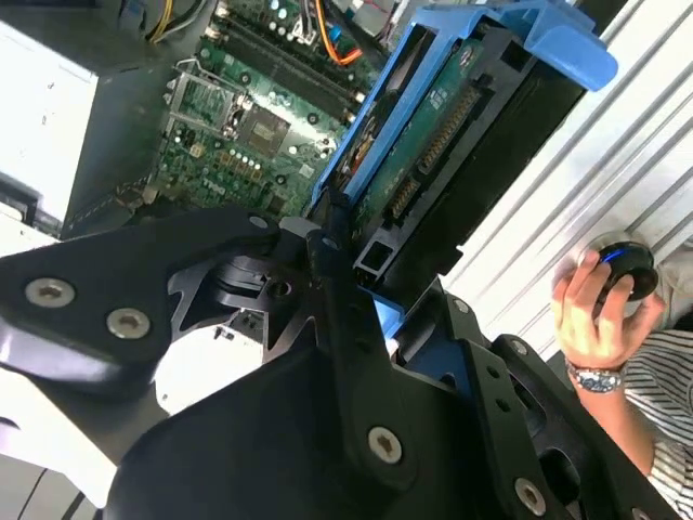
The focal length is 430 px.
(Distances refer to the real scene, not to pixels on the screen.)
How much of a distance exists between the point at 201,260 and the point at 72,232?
341 millimetres

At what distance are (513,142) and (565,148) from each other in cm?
38.2

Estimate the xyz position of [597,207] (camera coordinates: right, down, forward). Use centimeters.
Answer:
(27.2, -5.5, 45.9)

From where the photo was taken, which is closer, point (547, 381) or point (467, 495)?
point (467, 495)

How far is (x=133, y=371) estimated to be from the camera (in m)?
0.062

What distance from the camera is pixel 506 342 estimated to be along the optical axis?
0.386 feet

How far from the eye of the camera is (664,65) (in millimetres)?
388

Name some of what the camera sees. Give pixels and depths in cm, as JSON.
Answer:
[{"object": "disk", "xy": [433, 120], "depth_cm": 11.5}]

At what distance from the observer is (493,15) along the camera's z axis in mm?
108

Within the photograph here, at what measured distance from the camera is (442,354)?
10.9 centimetres

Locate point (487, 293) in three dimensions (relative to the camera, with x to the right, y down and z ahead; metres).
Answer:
(0.176, 0.043, 0.528)

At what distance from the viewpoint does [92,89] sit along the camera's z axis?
0.293 metres

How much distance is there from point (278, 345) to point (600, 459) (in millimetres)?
73

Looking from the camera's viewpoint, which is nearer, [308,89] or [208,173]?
[308,89]

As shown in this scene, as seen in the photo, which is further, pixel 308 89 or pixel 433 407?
pixel 308 89

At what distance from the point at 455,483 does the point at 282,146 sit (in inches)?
16.24

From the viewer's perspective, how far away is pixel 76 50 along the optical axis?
0.992 ft

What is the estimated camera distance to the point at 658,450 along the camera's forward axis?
61.6cm
